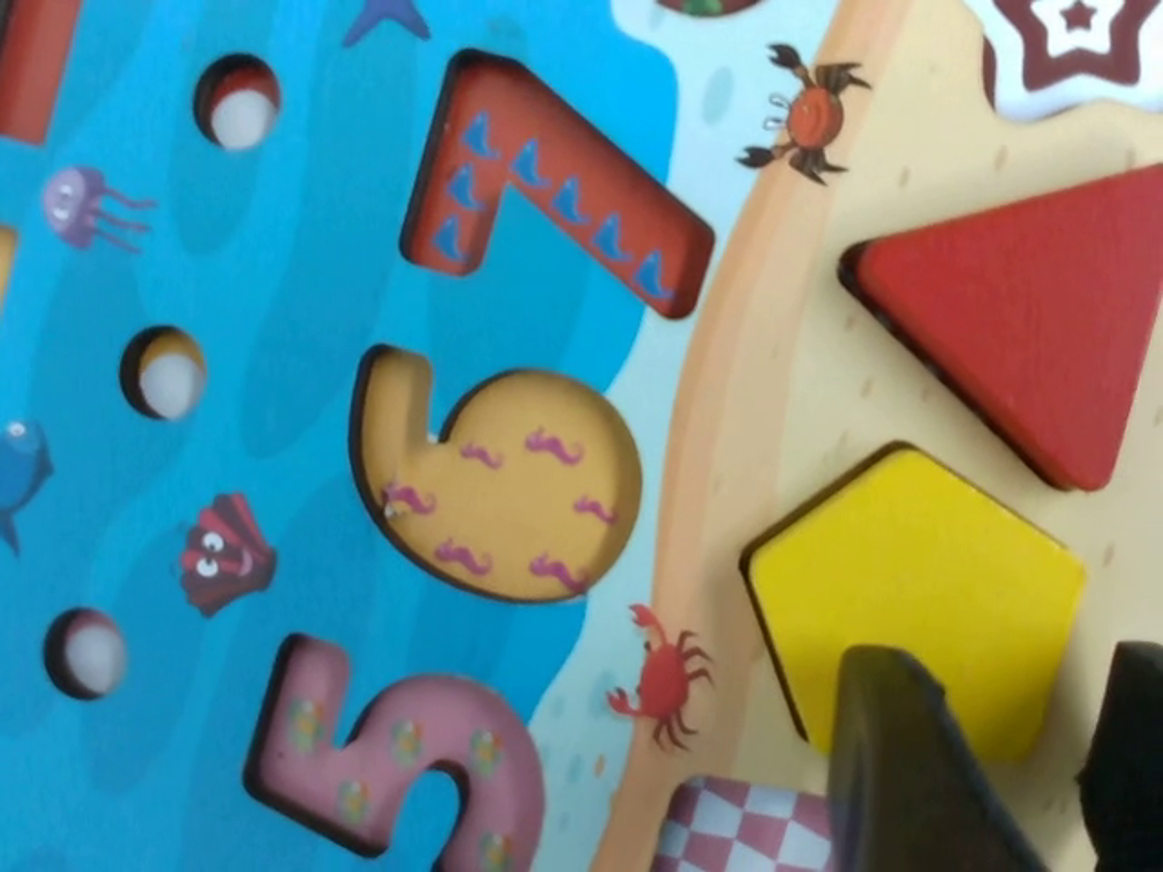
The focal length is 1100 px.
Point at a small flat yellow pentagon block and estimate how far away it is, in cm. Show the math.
Pixel: (918, 602)
Edges: (768, 532), (1044, 717)
Size in the image = √((1044 − 768)² + (717 − 532)²) = 332 px
Real size ≈ 3.6 cm
Depth = focal length × real size / size in the image = 1100 × 3.6 / 332 = 11.9 cm
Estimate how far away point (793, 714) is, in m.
0.130
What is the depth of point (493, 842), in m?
0.138
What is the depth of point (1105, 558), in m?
0.126
